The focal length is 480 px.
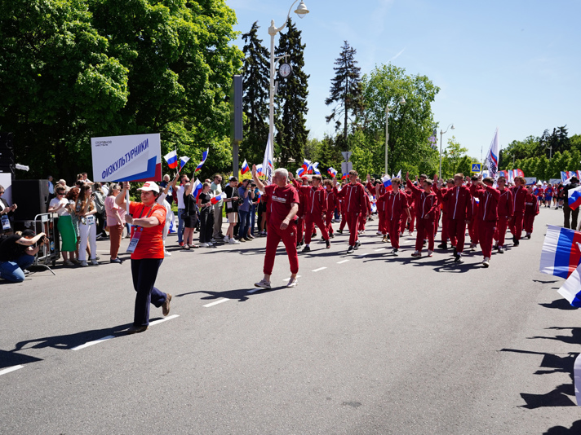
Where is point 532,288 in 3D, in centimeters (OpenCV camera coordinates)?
(432, 128, 870)

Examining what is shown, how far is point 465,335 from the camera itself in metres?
5.82

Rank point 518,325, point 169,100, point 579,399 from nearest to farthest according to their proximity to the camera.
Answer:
1. point 579,399
2. point 518,325
3. point 169,100

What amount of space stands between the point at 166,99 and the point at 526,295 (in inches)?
762

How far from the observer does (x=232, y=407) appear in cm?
383

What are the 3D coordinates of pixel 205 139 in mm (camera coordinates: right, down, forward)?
(-4732, -4323, 26589)

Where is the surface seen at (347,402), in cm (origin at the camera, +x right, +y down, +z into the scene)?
(47, 153, 397)

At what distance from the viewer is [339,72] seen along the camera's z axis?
64847 mm

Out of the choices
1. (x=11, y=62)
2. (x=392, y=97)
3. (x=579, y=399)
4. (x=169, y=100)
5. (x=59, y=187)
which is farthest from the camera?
(x=392, y=97)

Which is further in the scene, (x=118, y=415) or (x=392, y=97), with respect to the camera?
(x=392, y=97)

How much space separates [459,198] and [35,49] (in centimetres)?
1748

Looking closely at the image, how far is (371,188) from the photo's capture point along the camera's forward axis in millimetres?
15028

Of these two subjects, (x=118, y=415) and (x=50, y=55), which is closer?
(x=118, y=415)

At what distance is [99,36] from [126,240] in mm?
9432

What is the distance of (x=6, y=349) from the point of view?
516 centimetres

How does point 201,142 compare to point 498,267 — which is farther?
point 201,142

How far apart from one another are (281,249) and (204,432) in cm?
1027

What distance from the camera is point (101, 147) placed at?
37.4ft

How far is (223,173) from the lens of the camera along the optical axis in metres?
39.1

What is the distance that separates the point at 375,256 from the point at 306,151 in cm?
6531

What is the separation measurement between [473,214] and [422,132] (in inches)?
2009

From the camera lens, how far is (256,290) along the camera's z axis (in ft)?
26.7

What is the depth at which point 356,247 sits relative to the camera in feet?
44.5
